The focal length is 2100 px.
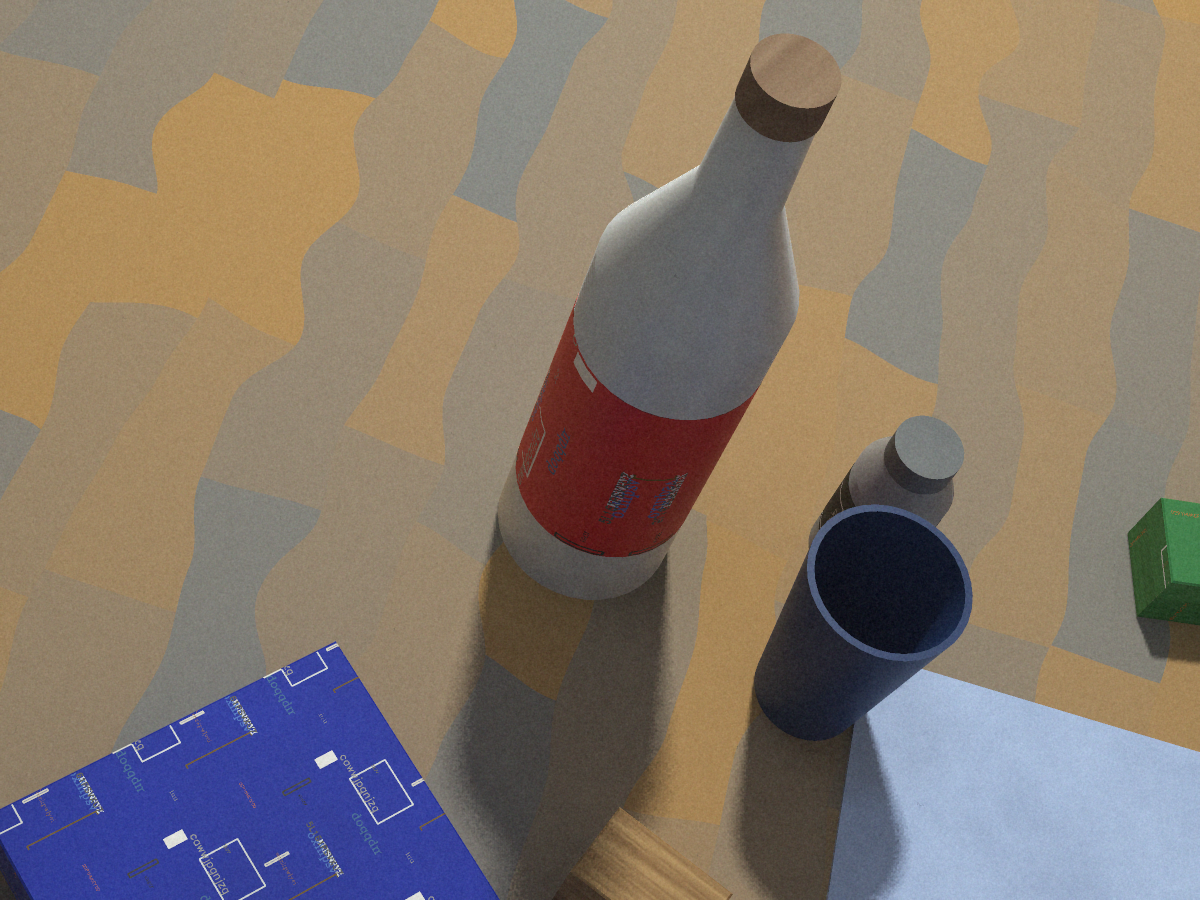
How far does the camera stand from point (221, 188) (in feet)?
3.131

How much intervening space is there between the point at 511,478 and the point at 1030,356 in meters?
0.286

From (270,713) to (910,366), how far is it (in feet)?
1.189

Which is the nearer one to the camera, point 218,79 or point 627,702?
point 627,702

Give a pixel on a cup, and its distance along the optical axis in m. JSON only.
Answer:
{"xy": [877, 603], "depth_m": 0.864}

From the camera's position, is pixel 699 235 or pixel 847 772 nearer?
pixel 699 235

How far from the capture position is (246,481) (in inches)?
34.74

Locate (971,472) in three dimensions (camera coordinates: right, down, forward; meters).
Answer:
(0.172, 0.010, 0.971)

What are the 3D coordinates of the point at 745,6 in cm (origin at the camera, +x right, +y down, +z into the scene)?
(7.5, -22.9, 108.7)

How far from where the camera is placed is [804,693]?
841 millimetres

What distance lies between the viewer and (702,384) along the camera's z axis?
745 millimetres

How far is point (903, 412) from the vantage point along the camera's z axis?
3.212ft

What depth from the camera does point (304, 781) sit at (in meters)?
0.789

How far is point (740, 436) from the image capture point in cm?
95.1

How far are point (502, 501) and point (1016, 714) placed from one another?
0.241 metres

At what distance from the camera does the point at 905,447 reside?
854mm

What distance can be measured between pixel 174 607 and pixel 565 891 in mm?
196

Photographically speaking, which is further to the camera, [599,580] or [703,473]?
[599,580]
